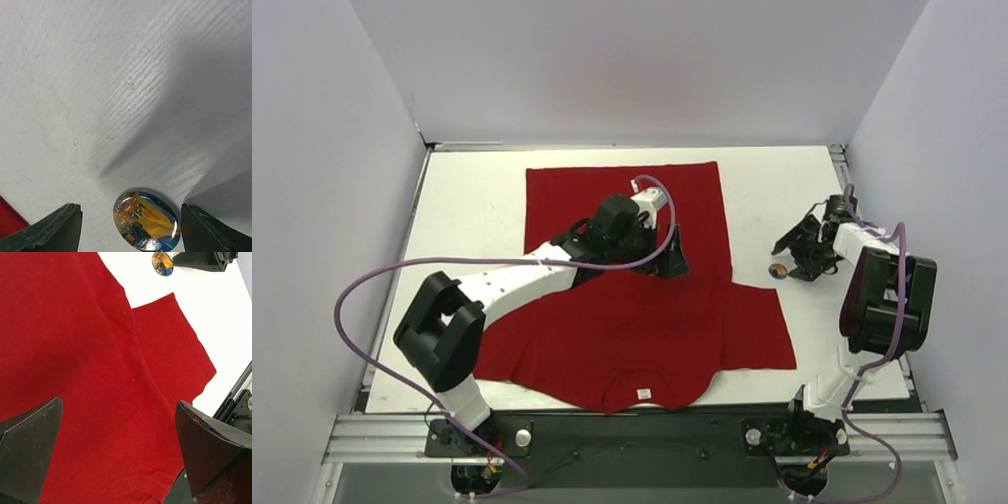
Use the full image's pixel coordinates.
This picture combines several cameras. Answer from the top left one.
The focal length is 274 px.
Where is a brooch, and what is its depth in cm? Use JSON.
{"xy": [146, 221], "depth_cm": 16.0}
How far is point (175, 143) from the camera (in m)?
0.133
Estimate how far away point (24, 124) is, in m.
0.168
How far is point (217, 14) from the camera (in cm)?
9.9
